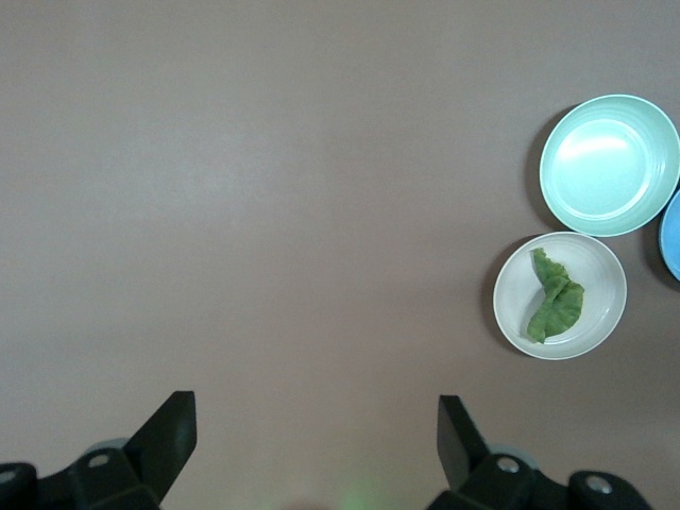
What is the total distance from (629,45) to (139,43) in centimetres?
70.0

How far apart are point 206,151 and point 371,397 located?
46.4cm

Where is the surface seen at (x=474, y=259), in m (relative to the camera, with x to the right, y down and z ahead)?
(0.201, 0.000, 0.632)

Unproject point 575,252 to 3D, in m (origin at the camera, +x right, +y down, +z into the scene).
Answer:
(0.351, -0.011, 0.619)

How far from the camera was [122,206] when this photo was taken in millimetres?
629

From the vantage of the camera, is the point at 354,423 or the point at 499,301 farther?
the point at 354,423

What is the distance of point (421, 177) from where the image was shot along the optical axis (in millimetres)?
613

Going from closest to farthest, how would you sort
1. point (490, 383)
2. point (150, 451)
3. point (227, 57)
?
point (150, 451), point (227, 57), point (490, 383)

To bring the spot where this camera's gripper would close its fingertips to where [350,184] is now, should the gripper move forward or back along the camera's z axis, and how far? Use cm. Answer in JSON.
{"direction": "forward", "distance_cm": 45.2}

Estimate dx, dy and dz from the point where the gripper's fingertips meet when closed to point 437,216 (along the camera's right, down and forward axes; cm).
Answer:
(15.2, -12.8, 45.8)

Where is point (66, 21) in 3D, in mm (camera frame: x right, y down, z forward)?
(-398, -342, 588)

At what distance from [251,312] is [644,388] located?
64.4 cm

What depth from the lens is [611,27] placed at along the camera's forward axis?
1.888ft

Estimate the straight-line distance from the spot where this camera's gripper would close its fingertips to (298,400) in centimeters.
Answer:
54.0

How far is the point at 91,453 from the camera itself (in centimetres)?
10.8

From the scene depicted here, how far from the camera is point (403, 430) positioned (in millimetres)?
679

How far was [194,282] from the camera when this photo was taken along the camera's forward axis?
25.43 inches

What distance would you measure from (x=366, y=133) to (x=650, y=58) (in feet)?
1.37

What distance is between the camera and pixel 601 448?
0.68 metres

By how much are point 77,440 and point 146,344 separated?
0.712ft

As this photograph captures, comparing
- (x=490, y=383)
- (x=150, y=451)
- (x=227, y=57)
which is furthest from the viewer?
(x=490, y=383)

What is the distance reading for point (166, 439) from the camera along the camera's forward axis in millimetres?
128

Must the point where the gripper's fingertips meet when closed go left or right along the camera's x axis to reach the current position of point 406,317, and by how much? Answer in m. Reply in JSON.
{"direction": "right", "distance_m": 0.109}

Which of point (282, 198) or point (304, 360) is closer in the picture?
point (282, 198)

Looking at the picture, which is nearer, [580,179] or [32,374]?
[580,179]

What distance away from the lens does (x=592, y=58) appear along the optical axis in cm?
58.2

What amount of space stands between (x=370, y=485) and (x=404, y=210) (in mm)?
464
